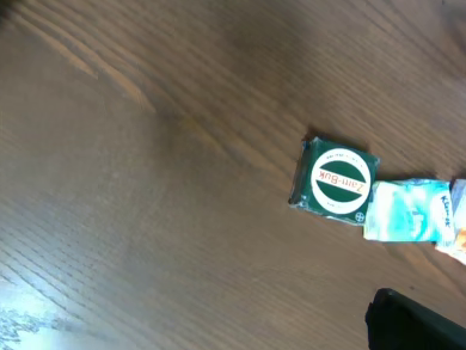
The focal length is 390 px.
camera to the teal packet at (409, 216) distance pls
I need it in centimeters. 33.2
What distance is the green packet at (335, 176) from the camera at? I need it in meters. 0.330
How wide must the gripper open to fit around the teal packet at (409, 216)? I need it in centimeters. 7.6
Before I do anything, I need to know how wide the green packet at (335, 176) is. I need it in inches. 2.5
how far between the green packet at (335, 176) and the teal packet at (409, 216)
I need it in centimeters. 7.4
